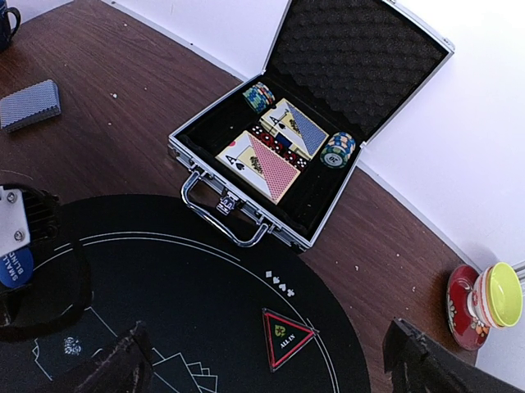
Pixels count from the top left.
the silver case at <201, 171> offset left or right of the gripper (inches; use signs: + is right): -3
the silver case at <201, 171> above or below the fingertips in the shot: above
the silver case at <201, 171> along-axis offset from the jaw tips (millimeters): 226
